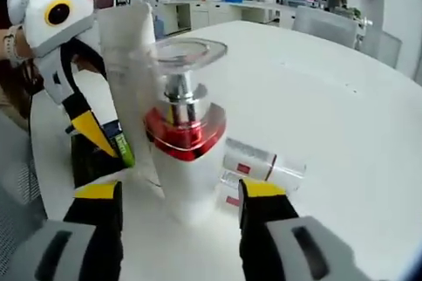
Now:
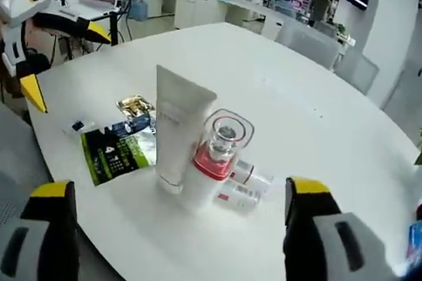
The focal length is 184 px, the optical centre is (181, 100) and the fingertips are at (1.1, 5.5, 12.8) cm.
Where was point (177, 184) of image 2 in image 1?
[160, 184]
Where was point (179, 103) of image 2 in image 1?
[117, 44]
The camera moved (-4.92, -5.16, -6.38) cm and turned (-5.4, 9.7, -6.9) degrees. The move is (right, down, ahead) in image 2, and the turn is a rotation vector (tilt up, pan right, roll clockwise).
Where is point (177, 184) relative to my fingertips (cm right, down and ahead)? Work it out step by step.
Match in image 1: (160, 184)
Lens distortion: small
Without the rotation = (160, 184) rotated by (5.4, -9.7, 6.9) degrees = (120, 162)
Shift in x = 120 - 177 = -57 px
Pixels from centre = 120 - 181 = -61 px
Depth = (focal length * move right - pixels from centre * move ahead) / shift = (184 * (-4.92) - (-61) * (-6.38)) / (-57) = (-905.28 - 389.18) / (-57) = -1294.46 / (-57) = 22.7 cm
Right of the camera ~ -0.5 cm
Down from the camera ~ 11.2 cm
Offset = (right, down, depth) - fingertips = (-0.5, 11.2, 22.7) - (1.1, 5.5, 12.8) = (-1.6, 5.7, 9.9) cm
Between the fingers? no
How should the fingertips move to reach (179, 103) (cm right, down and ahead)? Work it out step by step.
Match in image 1: (117, 44)
Lens distortion: small
Without the rotation = (117, 44) rotated by (5.4, -9.7, 6.9) degrees = (86, 9)
Shift in y = 9 - 103 = -94 px
Pixels from centre = 9 - 100 = -91 px
Depth = (focal length * move down - pixels from centre * move ahead) / shift = (184 * (-5.16) - (-91) * (-6.38)) / (-94) = (-949.44 - 580.58) / (-94) = -1530.02 / (-94) = 16.3 cm
Right of the camera = (x - centre x) * depth / focal length = (179 - 181) * 16.3 / 184 = -0.2 cm
Down from the camera = (y - centre y) * depth / focal length = (103 - 100) * 16.3 / 184 = 0.3 cm
Offset = (right, down, depth) - fingertips = (-0.2, 0.3, 16.3) - (1.1, 5.5, 12.8) = (-1.3, -5.2, 3.5) cm
Between the fingers? no
